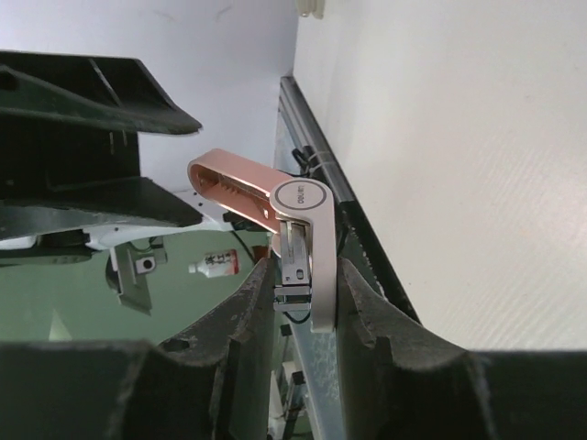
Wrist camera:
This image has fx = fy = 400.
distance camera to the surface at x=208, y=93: 77.4 cm
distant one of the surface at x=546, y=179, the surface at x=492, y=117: The surface at x=492, y=117
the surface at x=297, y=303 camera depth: 13.5 cm
